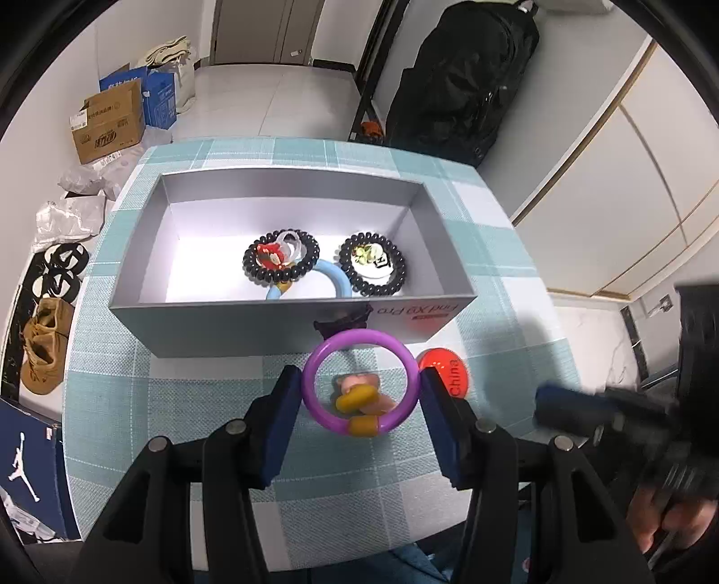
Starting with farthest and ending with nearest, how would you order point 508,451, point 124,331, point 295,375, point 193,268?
point 193,268, point 124,331, point 295,375, point 508,451

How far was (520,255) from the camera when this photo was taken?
27.5 cm

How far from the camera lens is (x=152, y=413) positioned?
11.8cm

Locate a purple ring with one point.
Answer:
(361, 385)

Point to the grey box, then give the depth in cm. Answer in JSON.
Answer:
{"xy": [288, 326], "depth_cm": 12.6}

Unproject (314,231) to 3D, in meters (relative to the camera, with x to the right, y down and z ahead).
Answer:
(-0.034, -0.057, 0.204)

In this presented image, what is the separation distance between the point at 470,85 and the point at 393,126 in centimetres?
22.4

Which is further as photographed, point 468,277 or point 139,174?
point 139,174

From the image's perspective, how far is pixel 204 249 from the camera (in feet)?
0.580

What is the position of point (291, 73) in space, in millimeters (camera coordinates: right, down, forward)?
(-492, -1689, 1440)

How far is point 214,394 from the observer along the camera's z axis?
0.447 feet

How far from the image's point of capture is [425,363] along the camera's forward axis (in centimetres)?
17.2

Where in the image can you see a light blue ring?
[330, 281]

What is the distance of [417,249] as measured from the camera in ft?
0.631

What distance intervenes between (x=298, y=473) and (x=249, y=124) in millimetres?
1328

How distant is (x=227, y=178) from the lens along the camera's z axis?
0.477ft

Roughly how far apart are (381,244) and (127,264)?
0.556 ft

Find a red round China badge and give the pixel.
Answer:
(445,371)

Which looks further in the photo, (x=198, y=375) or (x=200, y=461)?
(x=198, y=375)

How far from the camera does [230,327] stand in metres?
0.116

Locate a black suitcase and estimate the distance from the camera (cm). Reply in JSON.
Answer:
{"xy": [459, 81], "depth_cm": 33.1}

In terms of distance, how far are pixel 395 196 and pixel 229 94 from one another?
165.2 cm
